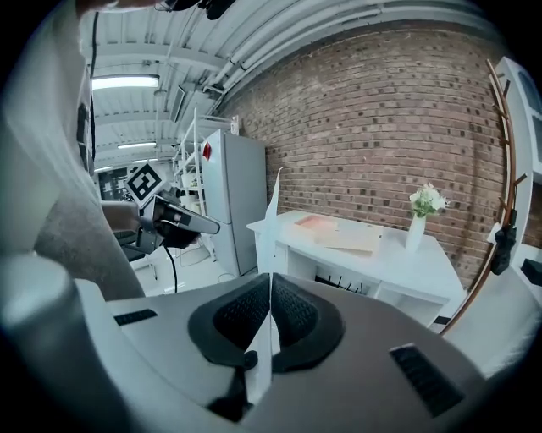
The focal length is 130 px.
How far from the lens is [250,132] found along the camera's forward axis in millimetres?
1583

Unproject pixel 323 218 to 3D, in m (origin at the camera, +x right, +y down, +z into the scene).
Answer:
(0.373, 0.044, 0.882)

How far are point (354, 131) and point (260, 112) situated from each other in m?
1.178

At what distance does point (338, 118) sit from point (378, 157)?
0.442m

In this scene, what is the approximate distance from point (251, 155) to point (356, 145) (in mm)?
958

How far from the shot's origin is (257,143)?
128.2 centimetres

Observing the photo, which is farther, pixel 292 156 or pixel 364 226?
pixel 292 156

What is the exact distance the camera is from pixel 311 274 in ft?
3.692

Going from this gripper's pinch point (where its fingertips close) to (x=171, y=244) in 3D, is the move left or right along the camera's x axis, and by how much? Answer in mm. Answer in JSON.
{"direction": "left", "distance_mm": 197}

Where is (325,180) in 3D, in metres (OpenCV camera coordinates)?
(0.468, -0.276, 1.037)

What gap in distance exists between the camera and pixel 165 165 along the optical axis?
500.7 centimetres

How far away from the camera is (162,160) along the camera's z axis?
484.5 cm

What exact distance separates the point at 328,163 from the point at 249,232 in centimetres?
103.7

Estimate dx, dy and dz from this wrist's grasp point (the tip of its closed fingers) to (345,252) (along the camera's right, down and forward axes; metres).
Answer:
(0.335, 0.125, 0.404)

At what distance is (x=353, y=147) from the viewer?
2.664 ft

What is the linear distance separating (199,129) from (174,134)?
3581mm

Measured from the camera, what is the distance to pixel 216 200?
121.3cm

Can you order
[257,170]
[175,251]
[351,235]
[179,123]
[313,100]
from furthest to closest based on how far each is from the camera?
1. [179,123]
2. [175,251]
3. [257,170]
4. [313,100]
5. [351,235]

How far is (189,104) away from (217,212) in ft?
7.918

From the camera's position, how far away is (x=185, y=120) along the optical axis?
2.344 meters

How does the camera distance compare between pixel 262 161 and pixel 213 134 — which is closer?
pixel 213 134

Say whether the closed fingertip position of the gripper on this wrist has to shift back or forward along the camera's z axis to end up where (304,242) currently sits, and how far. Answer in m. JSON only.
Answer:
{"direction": "forward", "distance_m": 0.542}

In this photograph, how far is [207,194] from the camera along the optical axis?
134.9 centimetres

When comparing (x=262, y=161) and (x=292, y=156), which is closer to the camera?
(x=292, y=156)

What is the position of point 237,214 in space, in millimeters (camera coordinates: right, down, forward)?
(-330, 18, 1227)

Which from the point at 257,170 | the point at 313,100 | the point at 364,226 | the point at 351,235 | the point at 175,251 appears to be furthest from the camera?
the point at 175,251

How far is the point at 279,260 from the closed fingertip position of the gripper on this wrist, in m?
0.771
